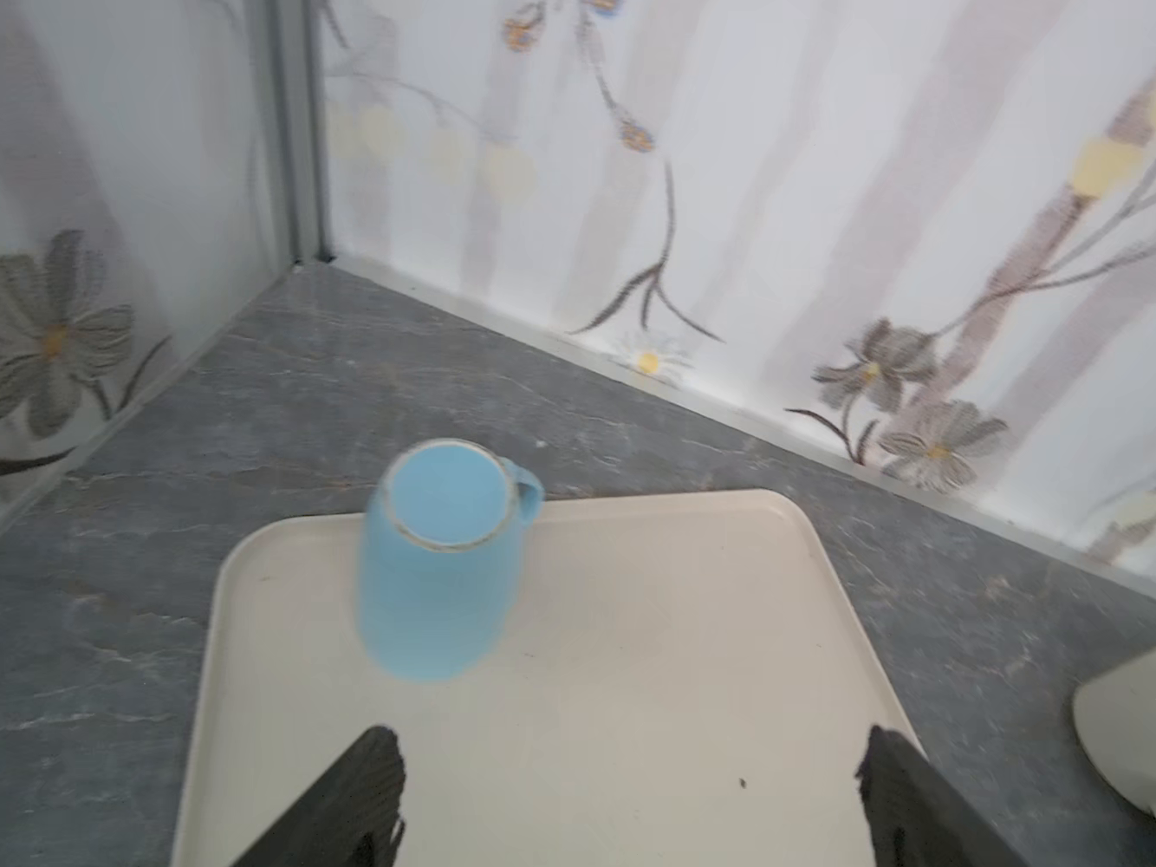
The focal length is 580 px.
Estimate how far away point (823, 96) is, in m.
0.392
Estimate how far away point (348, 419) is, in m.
0.393
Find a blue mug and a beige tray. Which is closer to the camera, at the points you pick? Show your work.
Blue mug: at (441, 556), depth ≈ 24.3 cm
Beige tray: at (685, 720), depth ≈ 33.5 cm
Comparison: 24.3 < 33.5
Closer to the camera: blue mug
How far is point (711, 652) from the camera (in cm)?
36.7
